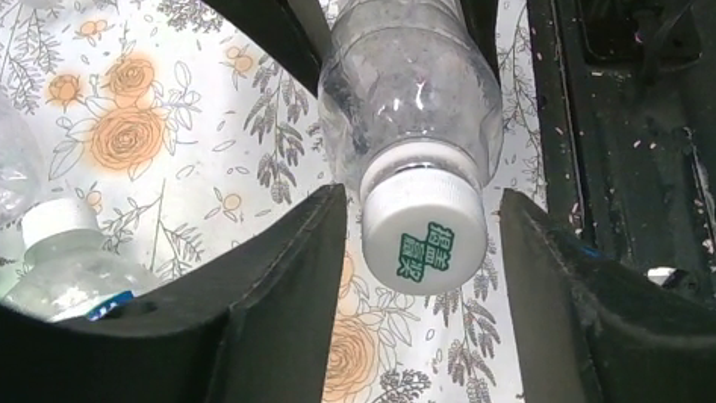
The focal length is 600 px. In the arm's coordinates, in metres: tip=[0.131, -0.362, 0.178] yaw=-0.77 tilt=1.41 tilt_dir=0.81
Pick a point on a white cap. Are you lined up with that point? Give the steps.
White cap: at (426, 226)
Spot straight below the gripper: (423, 201)
Gap right in the picture ≈ 0.001 m
Gap up in the picture ≈ -0.012 m
Picture right, in the arm's axes = (cos(yaw), sin(yaw)) = (cos(-0.77), sin(-0.77)) = (0.718, -0.696)
Picture up, in the arm's axes = (-sin(yaw), cos(yaw)) = (0.696, 0.718)
Move = gap right · picture right + gap up · picture up = 0.001 · (0.718, -0.696) + (-0.012) · (0.696, 0.718) = (-0.008, -0.009) m
Target = tip + move = (0.131, -0.362) + (-0.008, -0.009) = (0.123, -0.371) m
Length of the move = √((-0.008)² + (-0.009)²) = 0.012 m
Lined up (within 0.02 m)? 0.012 < 0.02, so yes
